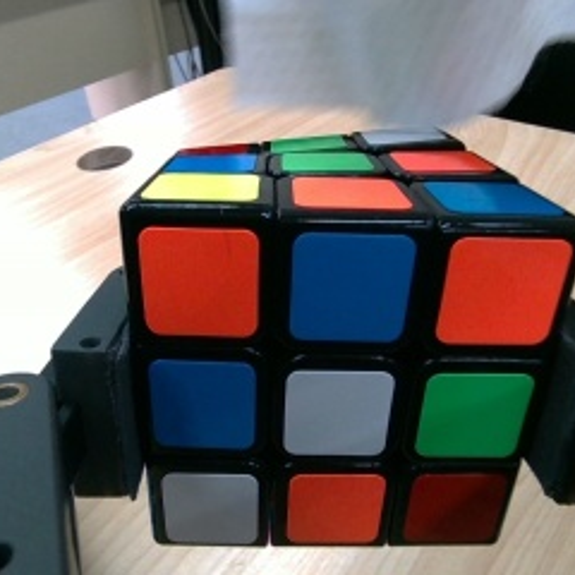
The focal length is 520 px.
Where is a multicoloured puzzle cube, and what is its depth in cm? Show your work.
Position in the image: (353, 262)
Edge pixels: (133, 343), (554, 334)
Apparent span = sqrt((554 - 133)^2 + (343 - 334)^2) = 421 px
True span ≈ 6.1 cm
Depth = focal length * true span / apparent span = 520 * 6.1 / 421 = 7.5 cm
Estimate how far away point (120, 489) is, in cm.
7.6
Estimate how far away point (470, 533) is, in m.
0.09
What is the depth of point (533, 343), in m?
0.07
